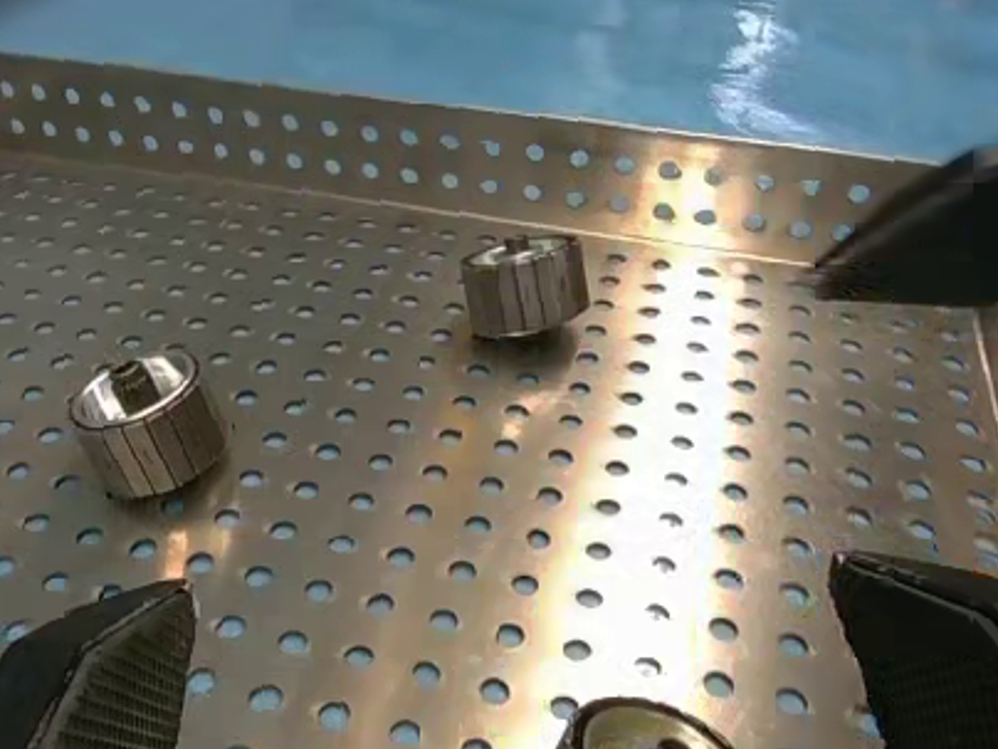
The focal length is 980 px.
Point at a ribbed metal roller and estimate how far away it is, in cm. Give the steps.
Pixel: (527, 287)
Endpoints: (464, 294), (584, 275)
Size in the image = √((584 - 464)² + (294 - 275)²) = 121 px
Physical size ≈ 3.6 cm
Distance = focal length · physical size / size in the image = 980 · 3.6 / 121 = 29.2 cm
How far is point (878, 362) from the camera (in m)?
0.29
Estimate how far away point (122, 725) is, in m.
0.08
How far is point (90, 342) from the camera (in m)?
0.30
